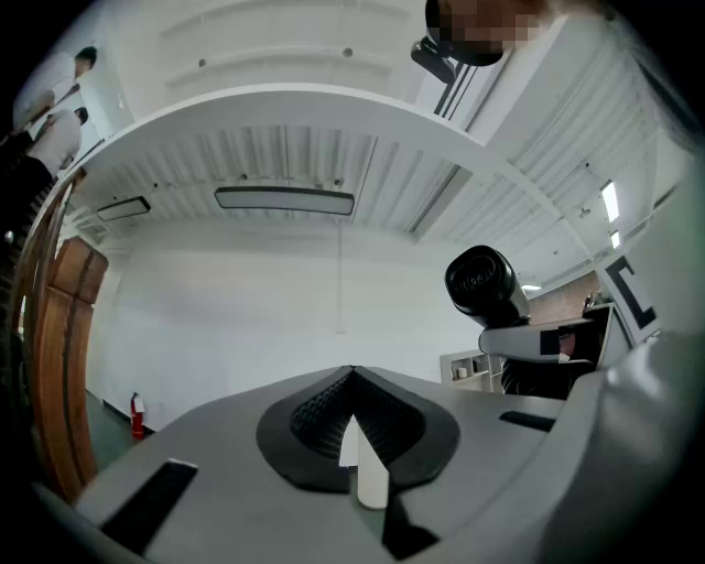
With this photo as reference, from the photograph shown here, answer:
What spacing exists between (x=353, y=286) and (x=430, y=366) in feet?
3.593

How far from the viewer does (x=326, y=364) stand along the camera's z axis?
1304 millimetres

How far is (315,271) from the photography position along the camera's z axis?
1.619 m

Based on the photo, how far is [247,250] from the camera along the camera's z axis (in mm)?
1570

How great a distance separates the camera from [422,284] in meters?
1.795

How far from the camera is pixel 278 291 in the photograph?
1.470 meters

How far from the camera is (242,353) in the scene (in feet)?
3.926

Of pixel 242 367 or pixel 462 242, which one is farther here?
pixel 462 242

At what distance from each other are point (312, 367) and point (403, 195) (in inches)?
73.05

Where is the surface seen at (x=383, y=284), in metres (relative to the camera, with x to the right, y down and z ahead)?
(0.323, 0.013, 1.701)

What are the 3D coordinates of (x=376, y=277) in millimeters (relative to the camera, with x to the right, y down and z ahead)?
(245, -67, 1720)

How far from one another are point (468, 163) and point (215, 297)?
2495mm

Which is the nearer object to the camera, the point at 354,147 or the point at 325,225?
the point at 354,147

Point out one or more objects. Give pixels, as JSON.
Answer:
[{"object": "hair dryer", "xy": [483, 285]}]

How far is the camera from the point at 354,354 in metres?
1.377

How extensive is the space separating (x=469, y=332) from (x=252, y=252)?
257.1cm

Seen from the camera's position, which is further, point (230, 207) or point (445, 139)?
point (230, 207)

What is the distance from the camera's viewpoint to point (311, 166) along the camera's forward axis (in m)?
1.276
